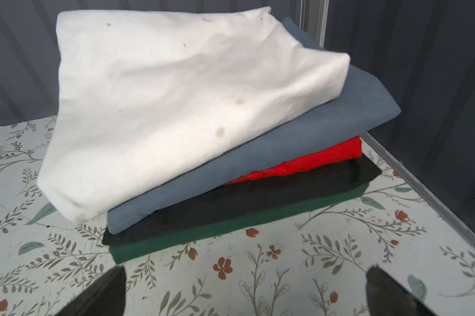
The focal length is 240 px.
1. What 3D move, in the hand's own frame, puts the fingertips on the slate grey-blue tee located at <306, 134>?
50 mm right, 6 mm up, 115 mm forward
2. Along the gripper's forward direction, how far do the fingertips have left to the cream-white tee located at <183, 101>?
122 mm
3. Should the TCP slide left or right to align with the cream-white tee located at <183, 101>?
left
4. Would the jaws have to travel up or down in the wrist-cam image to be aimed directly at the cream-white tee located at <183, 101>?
up
